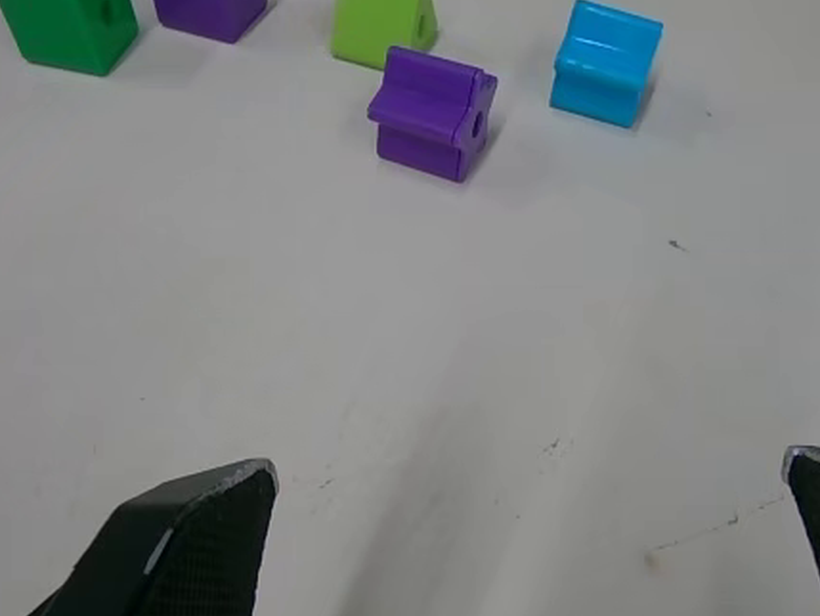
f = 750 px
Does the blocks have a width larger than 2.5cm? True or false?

true

